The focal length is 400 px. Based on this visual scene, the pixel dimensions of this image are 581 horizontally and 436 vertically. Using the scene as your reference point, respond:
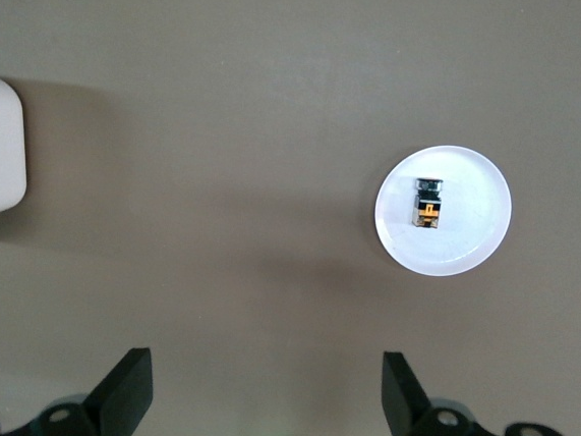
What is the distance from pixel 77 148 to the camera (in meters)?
0.594

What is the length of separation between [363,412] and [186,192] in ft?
1.489

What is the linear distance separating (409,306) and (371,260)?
0.093m

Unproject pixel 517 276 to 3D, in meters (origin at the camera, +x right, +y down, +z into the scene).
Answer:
(0.332, 0.086, 0.567)

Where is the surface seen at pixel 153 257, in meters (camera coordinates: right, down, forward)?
(-0.215, 0.061, 0.620)

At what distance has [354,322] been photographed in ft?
1.997

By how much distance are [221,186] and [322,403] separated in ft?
1.278

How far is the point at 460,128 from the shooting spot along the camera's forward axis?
0.532 meters

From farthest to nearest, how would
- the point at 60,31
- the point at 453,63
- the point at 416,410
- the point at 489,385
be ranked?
the point at 489,385 → the point at 60,31 → the point at 453,63 → the point at 416,410

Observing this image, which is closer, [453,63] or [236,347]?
[453,63]

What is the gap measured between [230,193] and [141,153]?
14.4 cm

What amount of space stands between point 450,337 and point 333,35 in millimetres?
473

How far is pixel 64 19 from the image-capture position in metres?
0.555

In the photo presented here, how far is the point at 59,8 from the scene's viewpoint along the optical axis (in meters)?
0.553

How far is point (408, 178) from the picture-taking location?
55.0cm

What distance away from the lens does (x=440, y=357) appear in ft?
1.988

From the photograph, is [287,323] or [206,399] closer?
[287,323]

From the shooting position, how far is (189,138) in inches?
22.56

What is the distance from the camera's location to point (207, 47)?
1.782 ft

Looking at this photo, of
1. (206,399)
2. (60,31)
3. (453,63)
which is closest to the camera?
(453,63)

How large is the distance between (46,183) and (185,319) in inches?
11.91

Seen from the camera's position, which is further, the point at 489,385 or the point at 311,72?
the point at 489,385

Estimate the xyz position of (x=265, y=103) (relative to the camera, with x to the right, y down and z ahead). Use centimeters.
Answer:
(-3.6, -16.0, 55.2)
